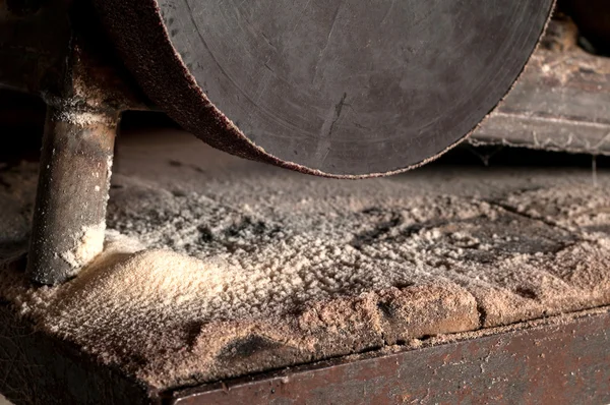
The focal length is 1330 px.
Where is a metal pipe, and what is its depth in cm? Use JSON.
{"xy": [71, 192], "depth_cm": 63.4}
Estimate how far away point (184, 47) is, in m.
0.559
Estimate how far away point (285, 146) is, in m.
0.599
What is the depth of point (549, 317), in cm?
64.1
